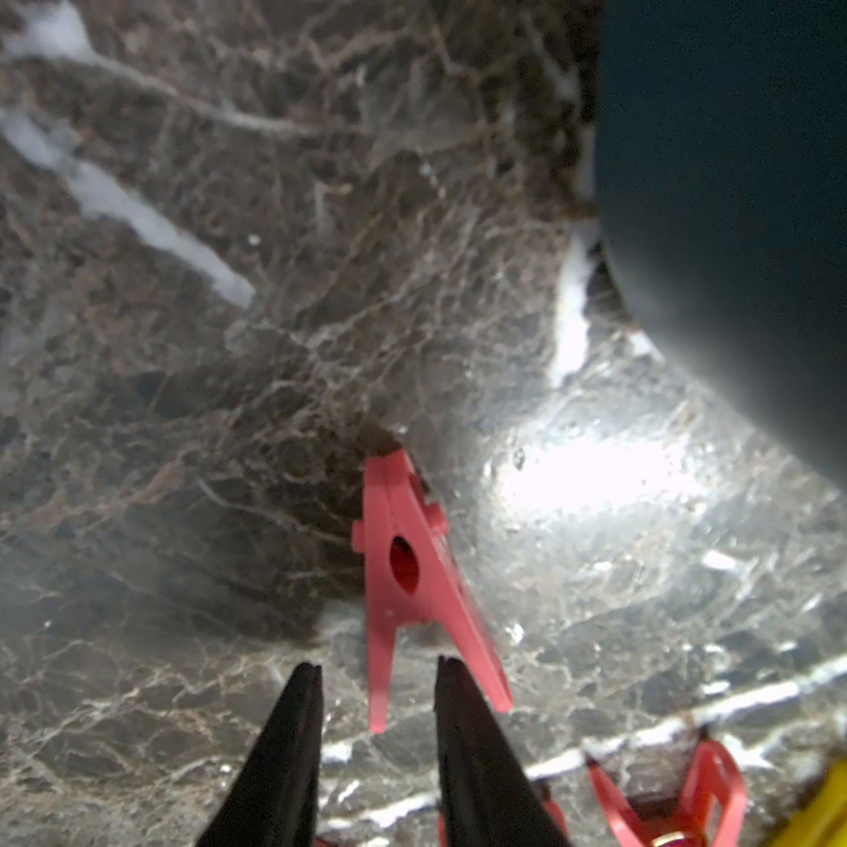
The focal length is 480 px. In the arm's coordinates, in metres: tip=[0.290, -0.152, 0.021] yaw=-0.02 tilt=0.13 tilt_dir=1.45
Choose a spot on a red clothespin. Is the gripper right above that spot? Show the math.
Red clothespin: pixel (716, 786)
Spot straight below the gripper: (372, 680)
Gap right in the image ~ 0.079 m
Gap up in the image ~ -0.033 m
Image right, in the arm's axes = (cos(yaw), sin(yaw)) = (cos(-0.02), sin(-0.02)) = (1.000, -0.020)
Image up, in the arm's axes = (-sin(yaw), cos(yaw)) = (0.020, 1.000)
Move = gap right * image right + gap up * image up = 0.079 * (1.000, -0.020) + (-0.033) * (0.020, 1.000) = (0.078, -0.035) m
New position = tip + move = (0.290, -0.152) + (0.078, -0.035) = (0.368, -0.187) m
Length of the move = sqrt(0.078**2 + (-0.035)**2) = 0.085 m
Lined up (within 0.02 m)? 0.085 >= 0.02, so no
